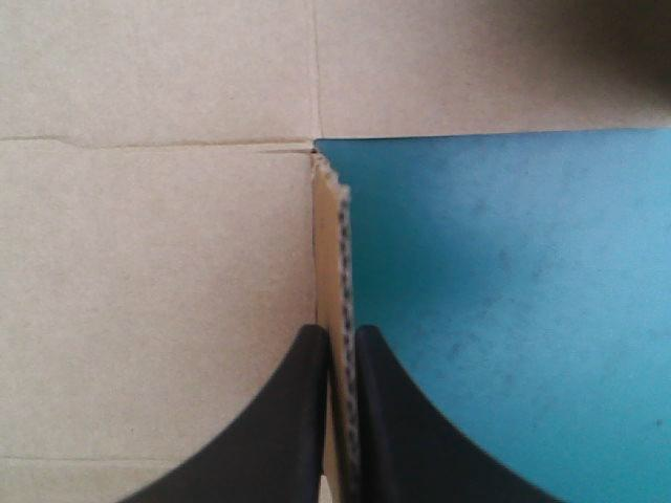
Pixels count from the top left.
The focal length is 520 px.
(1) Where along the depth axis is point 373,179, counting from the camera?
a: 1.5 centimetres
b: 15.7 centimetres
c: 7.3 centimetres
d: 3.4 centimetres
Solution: b
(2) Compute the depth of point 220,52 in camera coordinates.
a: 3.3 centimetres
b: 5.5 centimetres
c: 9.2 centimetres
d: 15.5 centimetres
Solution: d
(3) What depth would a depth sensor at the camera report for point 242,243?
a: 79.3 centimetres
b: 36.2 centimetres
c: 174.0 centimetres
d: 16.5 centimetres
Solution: d
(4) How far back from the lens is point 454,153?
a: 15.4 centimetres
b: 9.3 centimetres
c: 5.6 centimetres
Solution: a
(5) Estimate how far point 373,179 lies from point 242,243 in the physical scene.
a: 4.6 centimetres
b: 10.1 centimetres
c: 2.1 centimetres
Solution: a
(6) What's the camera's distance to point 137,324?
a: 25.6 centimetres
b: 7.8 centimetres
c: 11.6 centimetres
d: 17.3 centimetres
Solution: d
